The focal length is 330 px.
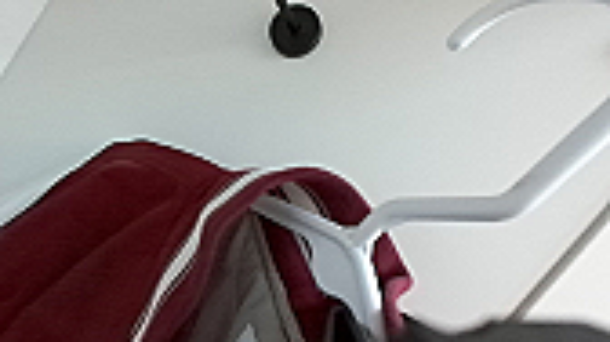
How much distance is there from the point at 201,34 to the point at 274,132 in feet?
0.376

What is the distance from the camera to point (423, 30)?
26.4 centimetres

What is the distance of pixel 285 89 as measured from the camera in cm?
28.0

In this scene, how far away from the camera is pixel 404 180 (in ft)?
0.850

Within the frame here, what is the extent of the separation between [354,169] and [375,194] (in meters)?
0.027

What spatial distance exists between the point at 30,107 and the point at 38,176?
72mm

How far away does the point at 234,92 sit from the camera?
0.945ft

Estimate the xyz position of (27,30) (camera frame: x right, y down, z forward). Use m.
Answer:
(-0.281, -0.153, 0.332)

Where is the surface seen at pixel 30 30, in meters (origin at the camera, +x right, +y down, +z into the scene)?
(-0.278, -0.154, 0.333)

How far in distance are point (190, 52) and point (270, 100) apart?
0.089 meters

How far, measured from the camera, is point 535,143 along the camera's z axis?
0.246 m

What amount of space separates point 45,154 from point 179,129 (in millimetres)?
143

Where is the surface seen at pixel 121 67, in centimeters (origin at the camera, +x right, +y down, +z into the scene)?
(-17.1, -10.8, 31.0)

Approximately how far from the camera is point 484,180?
251 millimetres

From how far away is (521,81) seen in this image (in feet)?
0.823

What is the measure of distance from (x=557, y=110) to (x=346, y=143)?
16.1cm

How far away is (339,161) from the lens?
26.9cm

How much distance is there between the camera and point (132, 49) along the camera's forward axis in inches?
12.14
